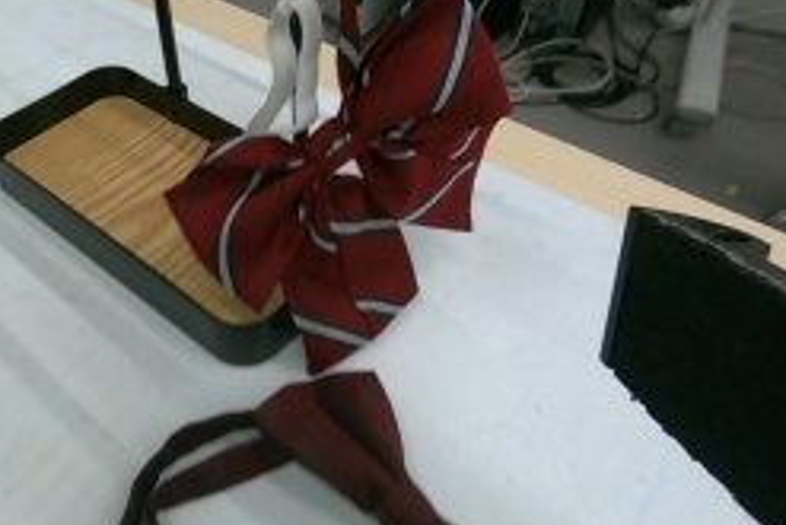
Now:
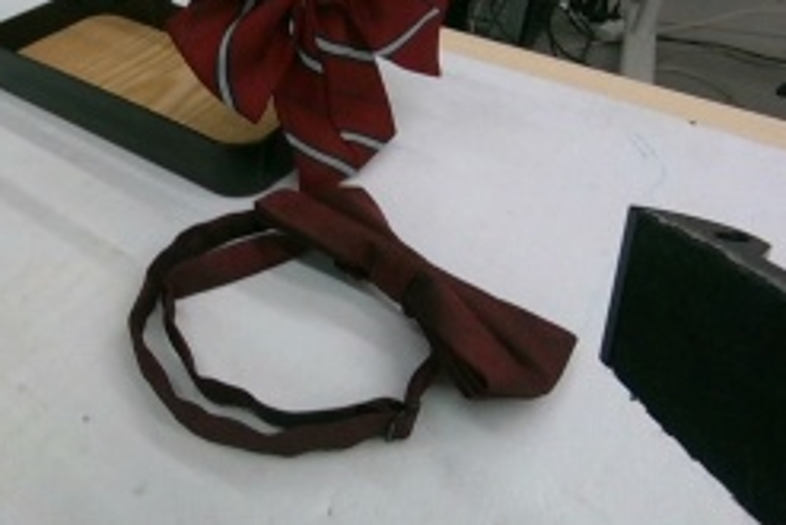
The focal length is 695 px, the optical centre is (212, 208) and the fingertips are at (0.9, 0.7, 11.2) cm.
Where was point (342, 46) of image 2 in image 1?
[359, 222]
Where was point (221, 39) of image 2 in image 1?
[224, 219]
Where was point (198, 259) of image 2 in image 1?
[191, 465]
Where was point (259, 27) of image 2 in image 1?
[265, 212]
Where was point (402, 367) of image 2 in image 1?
out of view
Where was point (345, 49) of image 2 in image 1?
[362, 224]
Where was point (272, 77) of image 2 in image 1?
[278, 263]
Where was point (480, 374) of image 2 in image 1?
out of view
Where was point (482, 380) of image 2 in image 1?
out of view
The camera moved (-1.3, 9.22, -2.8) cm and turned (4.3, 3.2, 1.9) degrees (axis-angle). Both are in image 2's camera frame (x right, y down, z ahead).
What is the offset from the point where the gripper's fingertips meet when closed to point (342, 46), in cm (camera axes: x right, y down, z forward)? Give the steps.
Match in image 1: (359, 222)
Lens distortion: small
Without the rotation = (359, 222) rotated by (-4.3, -3.2, -1.9) degrees = (321, 270)
Shift in y = 270 − 46 = 224 px
Pixels from centre = 270 − 208 = 62 px
Depth = (focal length × move down − pixels from centre × move ahead) ÷ shift = (695 × 9.22 − 62 × (-2.8)) ÷ 224 = (6407.9 − (-173.6)) ÷ 224 = 6581.5 ÷ 224 = 29.4 cm
Right of the camera = (x − centre x) × depth ÷ focal length = (342 − 212) × 29.4 ÷ 695 = 5.5 cm
Down from the camera = (y − centre y) × depth ÷ focal length = (46 − 208) × 29.4 ÷ 695 = -6.9 cm
Offset = (right, down, depth) − fingertips = (5.5, -6.9, 29.4) − (0.9, 0.7, 11.2) = (4.6, -7.6, 18.2) cm
If I closed now, would that point be between the fingertips? no
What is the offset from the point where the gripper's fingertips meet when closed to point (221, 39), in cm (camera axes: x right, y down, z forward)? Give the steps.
Match in image 1: (224, 219)
Lens distortion: small
Without the rotation = (224, 219) rotated by (-4.3, -3.2, -1.9) degrees = (186, 272)
Shift in y = 272 − 39 = 233 px
Pixels from centre = 272 − 208 = 64 px
Depth = (focal length × move down − pixels from centre × move ahead) ÷ shift = (695 × 9.22 − 64 × (-2.8)) ÷ 233 = (6407.9 − (-179.2)) ÷ 233 = 6587.1 ÷ 233 = 28.3 cm
Right of the camera = (x − centre x) × depth ÷ focal length = (221 − 212) × 28.3 ÷ 695 = 0.4 cm
Down from the camera = (y − centre y) × depth ÷ focal length = (39 − 208) × 28.3 ÷ 695 = -6.9 cm
Offset = (right, down, depth) − fingertips = (0.4, -6.9, 28.3) − (0.9, 0.7, 11.2) = (-0.5, -7.6, 17.1) cm
If I closed now, would that point be between the fingertips? no
